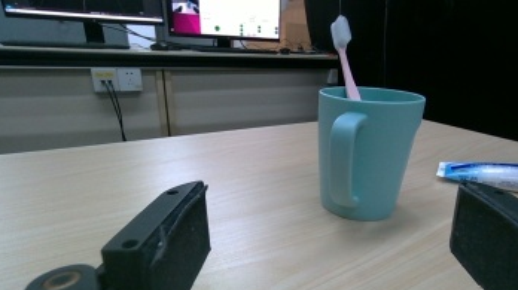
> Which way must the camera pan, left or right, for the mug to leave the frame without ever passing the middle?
left
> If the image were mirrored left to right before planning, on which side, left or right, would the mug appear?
left
